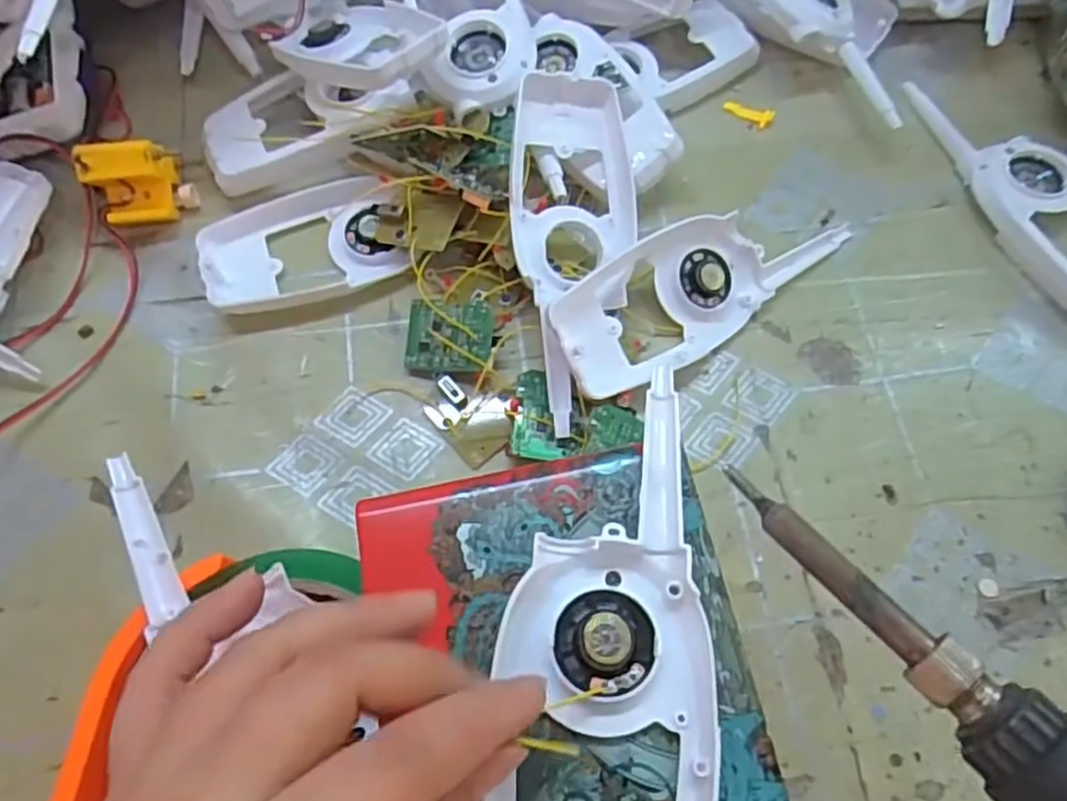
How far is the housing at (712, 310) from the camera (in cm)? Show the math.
Edge pixels: (570, 368), (848, 228)
Physical size ≈ 14.7 cm
Apparent size = √((848 - 570)² + (368 - 228)²) = 311 px
Focal length ≈ 730 px
Depth = focal length × physical size / apparent size = 730 × 14.7 / 311 = 34.5 cm
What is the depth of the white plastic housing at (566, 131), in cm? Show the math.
Edge pixels: (564, 73), (564, 439)
Physical size ≈ 17.2 cm
Apparent size = 439 - 73 = 366 px
Depth = focal length × physical size / apparent size = 730 × 17.2 / 366 = 34.3 cm
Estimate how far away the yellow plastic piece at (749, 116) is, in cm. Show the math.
Edge pixels: (722, 107), (774, 119)
Physical size ≈ 2.9 cm
Apparent size = √((774 - 722)² + (119 - 107)²) = 53 px
Depth = focal length × physical size / apparent size = 730 × 2.9 / 53 = 39.9 cm
